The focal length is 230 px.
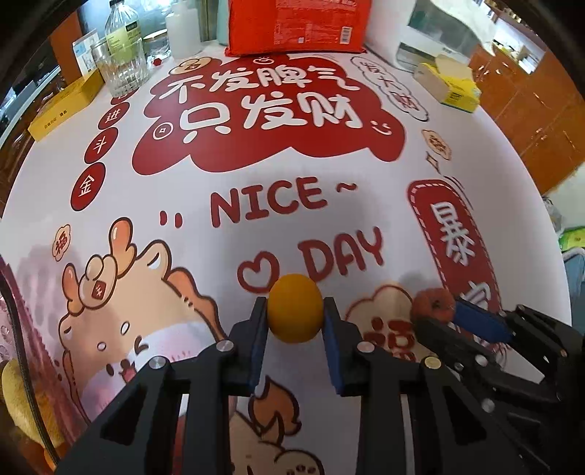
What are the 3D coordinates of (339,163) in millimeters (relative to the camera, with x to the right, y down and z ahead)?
(46, -80, 197)

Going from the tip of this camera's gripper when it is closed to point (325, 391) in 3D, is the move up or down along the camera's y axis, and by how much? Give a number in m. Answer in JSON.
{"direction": "down", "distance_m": 0.063}

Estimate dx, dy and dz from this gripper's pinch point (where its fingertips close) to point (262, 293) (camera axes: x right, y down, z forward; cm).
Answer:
(-1.9, -0.4, 1.9)

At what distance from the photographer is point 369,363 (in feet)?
0.23

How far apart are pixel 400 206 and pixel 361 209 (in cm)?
4.3

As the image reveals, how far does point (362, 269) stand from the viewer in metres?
0.16

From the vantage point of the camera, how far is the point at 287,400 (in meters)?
0.12

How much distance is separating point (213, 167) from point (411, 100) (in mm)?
336

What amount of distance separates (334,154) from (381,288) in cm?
13.0

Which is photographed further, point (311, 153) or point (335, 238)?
point (311, 153)

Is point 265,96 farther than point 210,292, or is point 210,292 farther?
point 265,96

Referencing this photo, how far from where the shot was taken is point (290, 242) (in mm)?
165

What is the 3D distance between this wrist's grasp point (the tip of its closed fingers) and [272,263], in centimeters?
3.8

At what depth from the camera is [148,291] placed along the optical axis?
13.9cm

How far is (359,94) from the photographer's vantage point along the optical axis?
25.4 centimetres

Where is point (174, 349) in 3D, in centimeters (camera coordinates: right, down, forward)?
(-7.9, 6.9, 12.8)

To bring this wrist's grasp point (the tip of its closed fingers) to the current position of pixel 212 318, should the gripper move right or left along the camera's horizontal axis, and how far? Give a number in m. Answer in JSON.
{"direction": "left", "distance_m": 0.052}

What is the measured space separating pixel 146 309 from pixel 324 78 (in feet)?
1.18

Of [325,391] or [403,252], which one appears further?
[403,252]

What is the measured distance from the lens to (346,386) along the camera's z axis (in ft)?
0.21

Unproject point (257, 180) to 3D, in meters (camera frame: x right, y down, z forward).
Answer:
(-0.028, -0.056, 0.180)

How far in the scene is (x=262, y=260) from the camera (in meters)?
0.16

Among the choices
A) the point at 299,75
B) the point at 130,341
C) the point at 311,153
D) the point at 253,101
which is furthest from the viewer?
the point at 299,75

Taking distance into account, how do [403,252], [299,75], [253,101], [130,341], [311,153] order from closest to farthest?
1. [130,341]
2. [403,252]
3. [311,153]
4. [253,101]
5. [299,75]

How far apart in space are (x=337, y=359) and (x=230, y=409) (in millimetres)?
99

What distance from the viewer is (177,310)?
0.452 feet

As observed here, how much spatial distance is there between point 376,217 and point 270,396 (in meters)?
0.16
